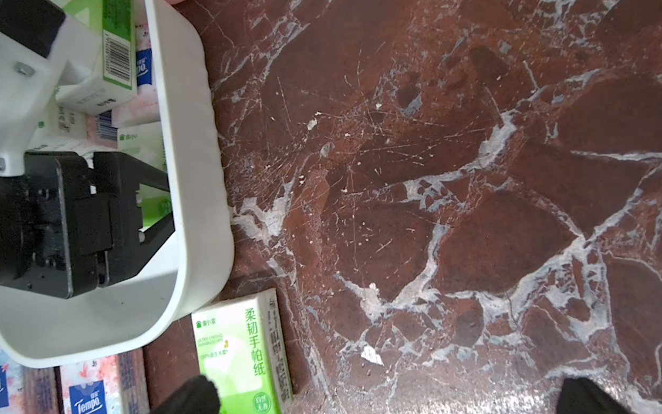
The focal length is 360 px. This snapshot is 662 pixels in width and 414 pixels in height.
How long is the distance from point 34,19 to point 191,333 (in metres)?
0.212

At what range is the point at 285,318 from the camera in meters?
0.276

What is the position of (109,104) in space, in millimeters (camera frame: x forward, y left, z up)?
(292, 160, 72)

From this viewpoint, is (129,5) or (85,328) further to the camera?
(85,328)

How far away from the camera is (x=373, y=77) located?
257 mm

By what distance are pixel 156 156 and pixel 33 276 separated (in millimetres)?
101

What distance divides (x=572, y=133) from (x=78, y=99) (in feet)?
1.121

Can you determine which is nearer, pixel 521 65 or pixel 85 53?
pixel 521 65

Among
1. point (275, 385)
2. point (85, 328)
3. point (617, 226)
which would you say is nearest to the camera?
point (617, 226)

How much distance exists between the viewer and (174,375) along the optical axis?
1.019ft

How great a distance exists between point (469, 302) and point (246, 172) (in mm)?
188

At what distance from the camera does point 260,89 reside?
0.957ft

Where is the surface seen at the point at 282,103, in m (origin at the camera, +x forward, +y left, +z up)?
(0.284, 0.035, 0.075)

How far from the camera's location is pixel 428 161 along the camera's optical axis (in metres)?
0.240

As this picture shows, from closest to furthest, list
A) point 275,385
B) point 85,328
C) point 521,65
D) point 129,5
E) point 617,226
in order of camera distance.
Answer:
1. point 617,226
2. point 521,65
3. point 275,385
4. point 129,5
5. point 85,328

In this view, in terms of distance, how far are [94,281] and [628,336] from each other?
11.88 inches

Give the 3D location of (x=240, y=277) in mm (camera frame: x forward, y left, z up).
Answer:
(292, 66, -49)

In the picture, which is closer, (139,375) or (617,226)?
(617,226)

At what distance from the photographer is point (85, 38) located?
0.813 ft

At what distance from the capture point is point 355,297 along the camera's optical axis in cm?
25.6

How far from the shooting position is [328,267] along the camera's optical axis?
10.42 inches

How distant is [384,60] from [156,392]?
0.975 ft

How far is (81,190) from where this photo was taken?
0.207 metres
